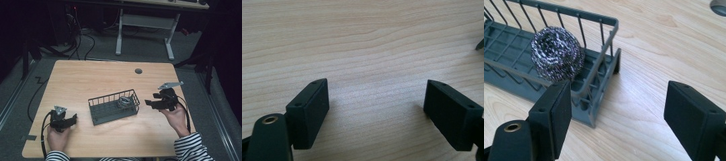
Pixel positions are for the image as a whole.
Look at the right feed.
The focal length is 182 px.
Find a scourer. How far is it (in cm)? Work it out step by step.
Location: (556, 55)
Endpoints: (532, 54), (584, 54)
Size in pixels = 584 - 532 = 52 px
Physical size: about 5.4 cm
Distance from the camera = focal length * physical size / size in pixels = 182 * 5.4 / 52 = 18.9 cm
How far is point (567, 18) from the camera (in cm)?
33.4
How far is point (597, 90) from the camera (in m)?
0.232
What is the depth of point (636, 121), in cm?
24.1
